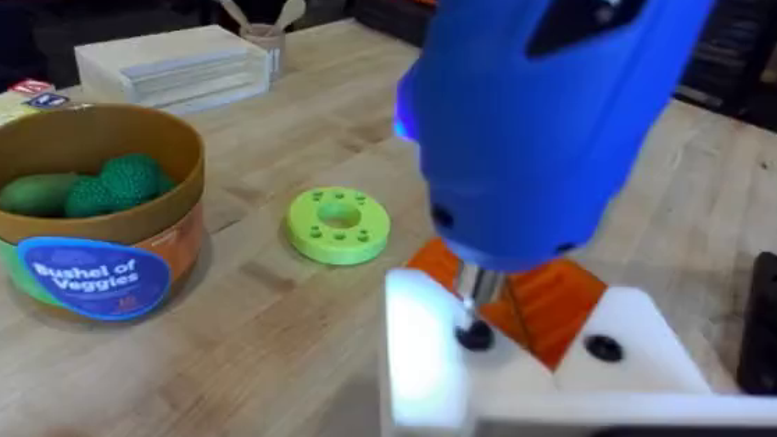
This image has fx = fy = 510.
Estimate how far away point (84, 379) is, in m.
0.31
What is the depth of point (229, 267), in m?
0.40
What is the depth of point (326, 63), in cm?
76.3
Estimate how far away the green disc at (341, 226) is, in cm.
43.0
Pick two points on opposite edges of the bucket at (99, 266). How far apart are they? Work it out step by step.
True span ≈ 15.3 cm
Edges: (81, 107), (81, 319)
Span in the image = 319 - 107 = 212 px
